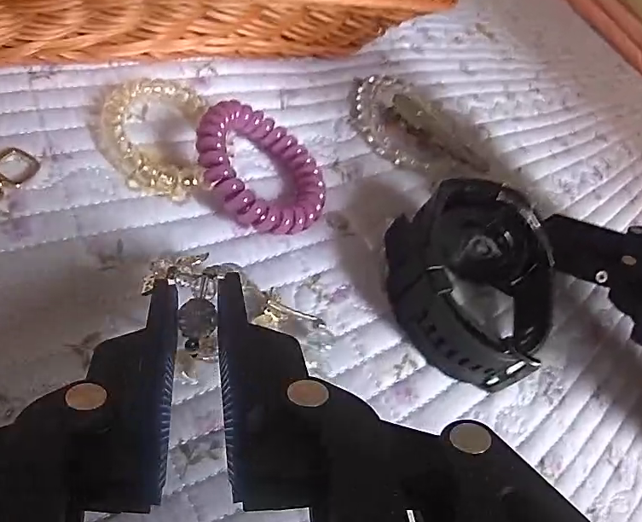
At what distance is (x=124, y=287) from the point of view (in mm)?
140

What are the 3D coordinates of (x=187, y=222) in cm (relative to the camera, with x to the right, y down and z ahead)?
(-4.2, -1.2, 16.3)

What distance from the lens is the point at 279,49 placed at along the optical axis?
0.230m

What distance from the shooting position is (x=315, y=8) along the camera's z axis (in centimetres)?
20.0

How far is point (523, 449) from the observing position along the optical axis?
0.171 meters

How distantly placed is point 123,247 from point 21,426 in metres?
0.085

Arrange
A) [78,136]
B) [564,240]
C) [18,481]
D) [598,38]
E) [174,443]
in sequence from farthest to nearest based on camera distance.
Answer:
1. [598,38]
2. [564,240]
3. [78,136]
4. [174,443]
5. [18,481]

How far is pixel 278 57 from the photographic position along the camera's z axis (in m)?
0.238

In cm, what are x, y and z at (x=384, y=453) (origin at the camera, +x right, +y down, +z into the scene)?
(1.1, 2.9, 7.5)

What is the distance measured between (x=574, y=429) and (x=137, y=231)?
0.182 m

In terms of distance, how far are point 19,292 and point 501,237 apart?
0.161 m

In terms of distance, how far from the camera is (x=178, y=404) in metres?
0.131

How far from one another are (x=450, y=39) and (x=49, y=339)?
12.92 inches

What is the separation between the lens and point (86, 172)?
0.154 metres

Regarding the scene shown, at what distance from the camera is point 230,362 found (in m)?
0.093

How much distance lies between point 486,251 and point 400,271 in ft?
0.139

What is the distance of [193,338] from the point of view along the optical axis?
0.126 metres

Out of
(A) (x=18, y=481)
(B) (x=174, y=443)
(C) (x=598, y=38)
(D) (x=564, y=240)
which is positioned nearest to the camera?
(A) (x=18, y=481)

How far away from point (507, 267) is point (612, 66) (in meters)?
0.510

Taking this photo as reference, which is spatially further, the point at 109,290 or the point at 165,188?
the point at 165,188

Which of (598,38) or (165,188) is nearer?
(165,188)

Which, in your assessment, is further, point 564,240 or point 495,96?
point 495,96

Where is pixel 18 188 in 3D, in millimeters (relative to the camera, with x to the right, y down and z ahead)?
(-91, -20, 139)
